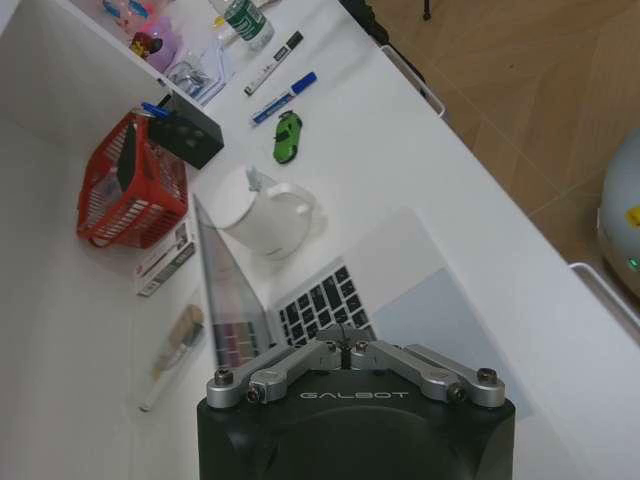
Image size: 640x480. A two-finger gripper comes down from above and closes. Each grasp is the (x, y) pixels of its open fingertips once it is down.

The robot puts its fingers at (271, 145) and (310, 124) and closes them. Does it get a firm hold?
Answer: Yes

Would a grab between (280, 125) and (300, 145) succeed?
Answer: No

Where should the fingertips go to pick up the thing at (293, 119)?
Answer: [[270, 148], [310, 128]]

